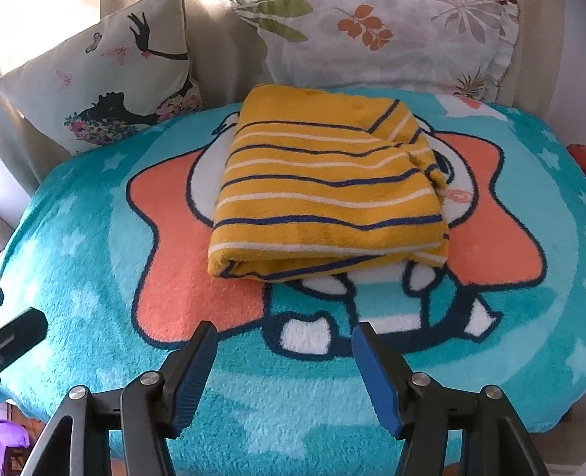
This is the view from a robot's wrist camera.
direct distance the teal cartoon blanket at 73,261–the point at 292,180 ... 0.307m.
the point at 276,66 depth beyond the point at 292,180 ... 0.165m.
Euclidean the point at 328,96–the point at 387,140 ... 0.102m.
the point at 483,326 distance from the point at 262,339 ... 0.191m.
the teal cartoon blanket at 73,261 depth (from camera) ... 0.267m.
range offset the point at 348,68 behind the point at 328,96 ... 0.064m.
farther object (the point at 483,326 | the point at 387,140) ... The point at 387,140.
